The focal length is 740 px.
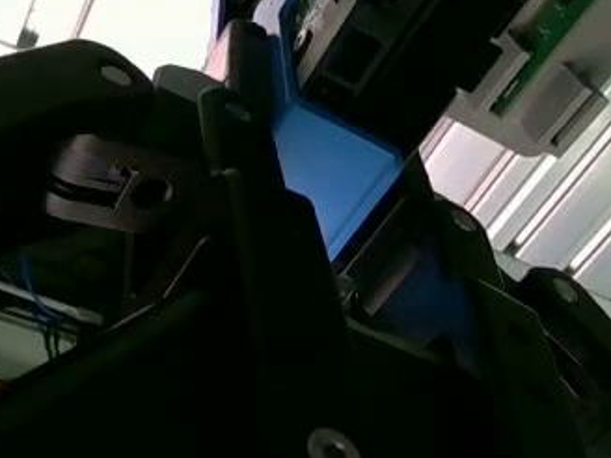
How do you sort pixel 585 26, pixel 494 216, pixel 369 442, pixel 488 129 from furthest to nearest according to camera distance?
pixel 494 216 → pixel 488 129 → pixel 585 26 → pixel 369 442

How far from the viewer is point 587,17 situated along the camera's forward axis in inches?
13.10

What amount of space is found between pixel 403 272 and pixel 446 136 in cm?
25.7

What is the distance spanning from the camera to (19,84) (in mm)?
97

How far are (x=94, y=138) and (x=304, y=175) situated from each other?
0.145 ft

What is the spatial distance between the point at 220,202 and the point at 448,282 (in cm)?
3.8

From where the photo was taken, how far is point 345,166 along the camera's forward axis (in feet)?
0.440

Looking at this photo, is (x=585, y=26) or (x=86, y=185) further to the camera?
(x=585, y=26)

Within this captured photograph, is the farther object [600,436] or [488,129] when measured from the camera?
[488,129]

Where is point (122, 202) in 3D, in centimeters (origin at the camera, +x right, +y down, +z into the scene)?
(-2.8, -0.4, 11.1)

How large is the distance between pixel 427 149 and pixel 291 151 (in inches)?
10.07

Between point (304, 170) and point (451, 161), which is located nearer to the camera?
point (304, 170)

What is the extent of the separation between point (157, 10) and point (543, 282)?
9.80 inches

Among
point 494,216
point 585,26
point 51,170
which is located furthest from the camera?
point 494,216

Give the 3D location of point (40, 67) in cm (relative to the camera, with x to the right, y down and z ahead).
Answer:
(-3.8, -2.3, 10.2)

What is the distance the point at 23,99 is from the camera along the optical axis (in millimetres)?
95

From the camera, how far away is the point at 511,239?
0.416 meters

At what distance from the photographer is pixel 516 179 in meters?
0.393

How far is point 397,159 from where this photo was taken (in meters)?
0.133

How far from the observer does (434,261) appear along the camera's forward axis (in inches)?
4.69

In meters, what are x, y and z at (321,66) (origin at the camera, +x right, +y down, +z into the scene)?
(0.003, -0.028, 0.127)

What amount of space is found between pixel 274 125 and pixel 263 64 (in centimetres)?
2.0

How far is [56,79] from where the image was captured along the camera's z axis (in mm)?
101
